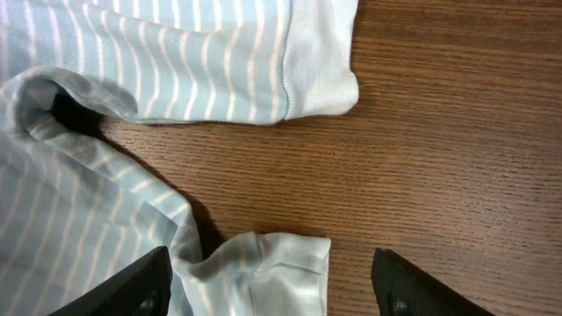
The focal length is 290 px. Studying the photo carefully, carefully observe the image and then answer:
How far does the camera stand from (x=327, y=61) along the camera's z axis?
13.3cm

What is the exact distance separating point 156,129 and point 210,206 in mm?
46

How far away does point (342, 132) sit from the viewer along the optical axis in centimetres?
13.4

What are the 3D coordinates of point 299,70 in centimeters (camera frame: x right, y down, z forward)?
(1.0, -4.0, 13.3)

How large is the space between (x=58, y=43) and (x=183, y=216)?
10.6 cm

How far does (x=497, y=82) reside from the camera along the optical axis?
0.431 ft

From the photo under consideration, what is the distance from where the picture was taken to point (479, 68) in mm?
132

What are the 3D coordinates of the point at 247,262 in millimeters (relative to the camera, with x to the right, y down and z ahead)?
(-14, 48, 129)

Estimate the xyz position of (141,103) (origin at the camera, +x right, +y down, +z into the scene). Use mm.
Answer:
(-66, -26, 136)

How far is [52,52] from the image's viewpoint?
0.456ft

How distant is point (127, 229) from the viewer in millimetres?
136

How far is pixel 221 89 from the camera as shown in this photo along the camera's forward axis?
0.135 m

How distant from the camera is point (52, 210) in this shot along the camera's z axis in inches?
5.42

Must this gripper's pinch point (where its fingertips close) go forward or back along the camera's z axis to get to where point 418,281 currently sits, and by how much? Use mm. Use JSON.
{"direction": "back", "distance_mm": 26}

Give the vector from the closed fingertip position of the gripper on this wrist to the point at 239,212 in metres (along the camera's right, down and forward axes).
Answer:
(-0.018, -0.008, 0.041)

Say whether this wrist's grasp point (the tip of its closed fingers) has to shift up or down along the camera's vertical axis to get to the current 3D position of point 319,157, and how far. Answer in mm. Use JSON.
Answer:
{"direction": "up", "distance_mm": 35}

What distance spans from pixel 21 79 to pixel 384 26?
0.164 metres

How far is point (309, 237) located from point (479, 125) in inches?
3.74

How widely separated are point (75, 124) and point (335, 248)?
139mm

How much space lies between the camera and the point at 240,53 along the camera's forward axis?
0.135m

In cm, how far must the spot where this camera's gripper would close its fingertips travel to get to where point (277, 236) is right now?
3.9

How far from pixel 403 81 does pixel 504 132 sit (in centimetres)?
5.2
